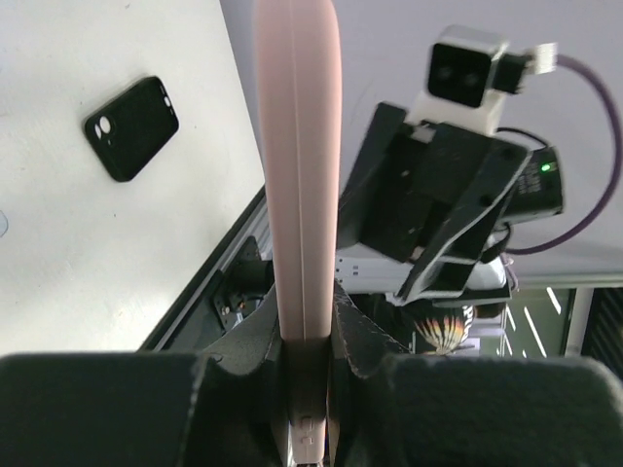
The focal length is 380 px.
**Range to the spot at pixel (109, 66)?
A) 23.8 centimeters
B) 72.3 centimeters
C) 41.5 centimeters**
C) 41.5 centimeters

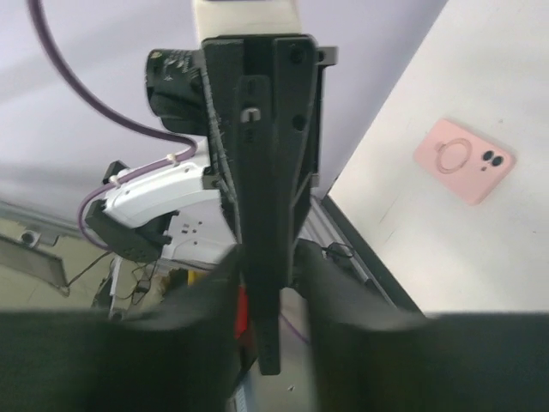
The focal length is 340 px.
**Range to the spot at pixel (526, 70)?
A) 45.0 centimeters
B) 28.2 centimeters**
A) 45.0 centimeters

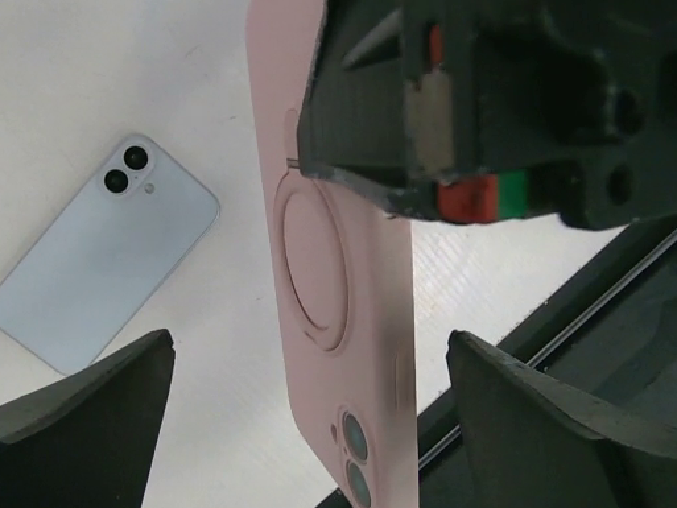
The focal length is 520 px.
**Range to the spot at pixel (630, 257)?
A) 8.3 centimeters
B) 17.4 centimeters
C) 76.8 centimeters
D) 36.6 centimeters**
D) 36.6 centimeters

